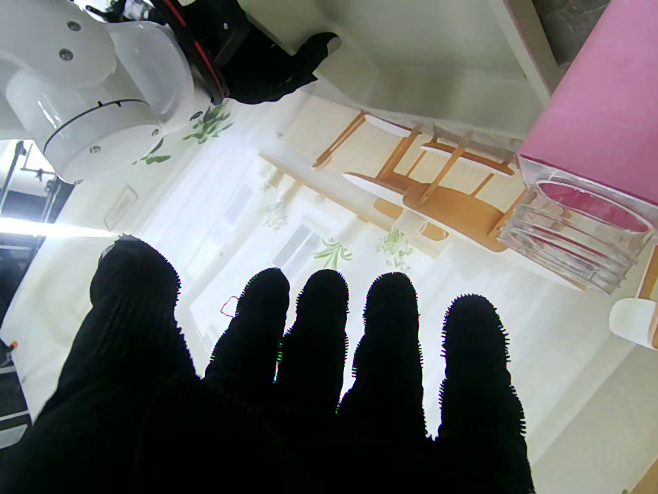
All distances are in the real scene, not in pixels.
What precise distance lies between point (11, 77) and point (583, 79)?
28.3 centimetres

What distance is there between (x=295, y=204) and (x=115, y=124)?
20.98 inches

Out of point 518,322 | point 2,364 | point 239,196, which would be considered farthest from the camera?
point 2,364

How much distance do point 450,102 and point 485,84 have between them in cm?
3.3

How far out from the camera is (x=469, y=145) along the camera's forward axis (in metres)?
0.571

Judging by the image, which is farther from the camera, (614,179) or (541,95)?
(541,95)

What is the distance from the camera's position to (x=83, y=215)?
1.110 m

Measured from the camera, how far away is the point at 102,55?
0.215m

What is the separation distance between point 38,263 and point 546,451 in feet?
4.668

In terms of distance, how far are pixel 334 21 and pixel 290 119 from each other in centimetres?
47.2

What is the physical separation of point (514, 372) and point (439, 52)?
1.130ft

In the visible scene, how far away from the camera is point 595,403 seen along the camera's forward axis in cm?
39.5

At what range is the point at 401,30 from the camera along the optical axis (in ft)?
1.088

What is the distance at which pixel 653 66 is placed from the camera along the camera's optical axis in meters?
0.128

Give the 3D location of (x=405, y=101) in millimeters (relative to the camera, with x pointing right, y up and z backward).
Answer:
(76, 148, -391)

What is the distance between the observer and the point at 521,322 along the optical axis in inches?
18.00

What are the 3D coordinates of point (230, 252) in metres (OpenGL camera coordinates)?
(-0.213, -0.013, -0.793)

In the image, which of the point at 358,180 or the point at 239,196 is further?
the point at 239,196

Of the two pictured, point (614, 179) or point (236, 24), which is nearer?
point (614, 179)

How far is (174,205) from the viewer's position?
0.929 meters

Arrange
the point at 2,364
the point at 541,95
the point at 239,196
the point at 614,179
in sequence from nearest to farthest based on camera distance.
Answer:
the point at 614,179 < the point at 541,95 < the point at 239,196 < the point at 2,364

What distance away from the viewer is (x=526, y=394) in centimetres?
42.2

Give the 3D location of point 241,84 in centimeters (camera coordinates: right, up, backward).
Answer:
(-8.2, 15.0, -34.3)
